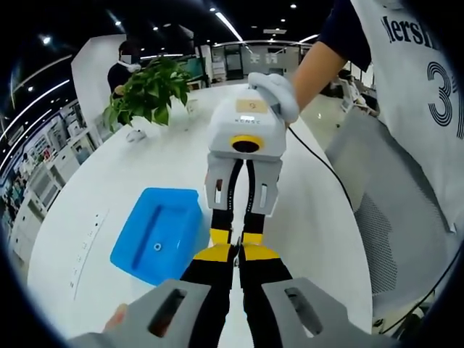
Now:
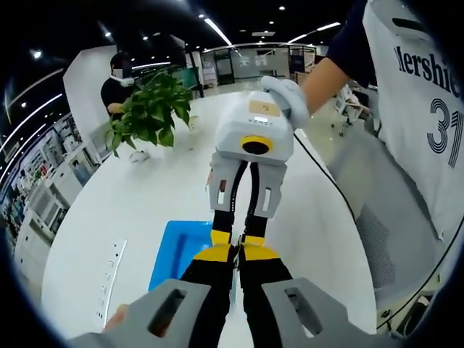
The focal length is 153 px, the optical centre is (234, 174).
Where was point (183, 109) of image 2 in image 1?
[180, 89]
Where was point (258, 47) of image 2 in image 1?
[269, 45]
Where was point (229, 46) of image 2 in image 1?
[240, 41]
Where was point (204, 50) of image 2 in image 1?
[215, 44]
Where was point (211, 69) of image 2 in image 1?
[220, 63]
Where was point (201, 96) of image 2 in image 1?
[207, 86]
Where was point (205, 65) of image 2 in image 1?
[215, 59]
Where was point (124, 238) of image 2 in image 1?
[107, 209]
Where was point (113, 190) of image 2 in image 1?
[106, 166]
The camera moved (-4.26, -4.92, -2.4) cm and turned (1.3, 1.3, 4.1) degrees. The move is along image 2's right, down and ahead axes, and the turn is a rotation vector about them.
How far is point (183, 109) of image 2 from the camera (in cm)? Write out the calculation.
In image 1: (180, 89)
Lens distortion: too large to triangulate
Depth ~ 49.4 cm
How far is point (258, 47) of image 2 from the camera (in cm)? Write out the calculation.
In image 1: (269, 45)
Lens distortion: too large to triangulate
Depth ~ 445.2 cm
